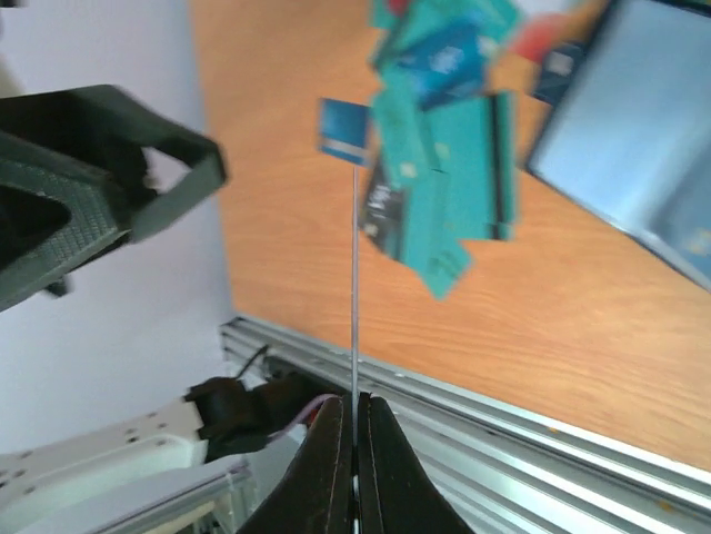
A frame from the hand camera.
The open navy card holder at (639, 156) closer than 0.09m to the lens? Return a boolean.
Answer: False
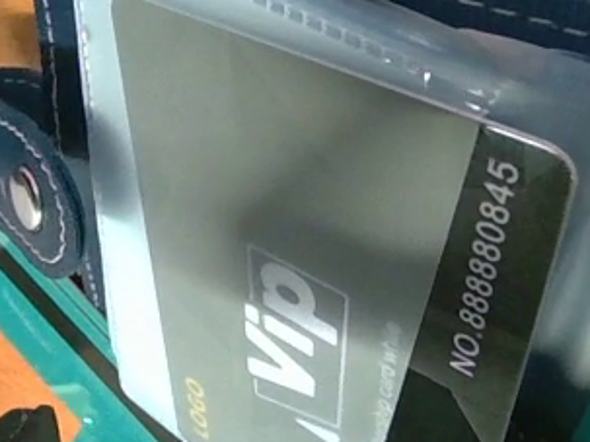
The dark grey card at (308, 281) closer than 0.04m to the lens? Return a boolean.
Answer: False
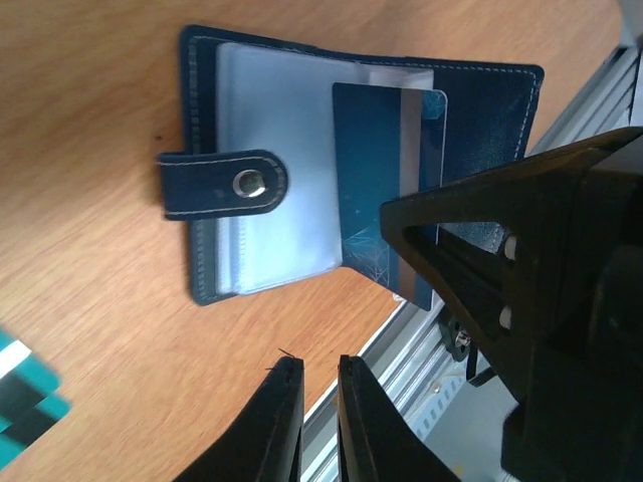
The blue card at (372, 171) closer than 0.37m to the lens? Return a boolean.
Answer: True
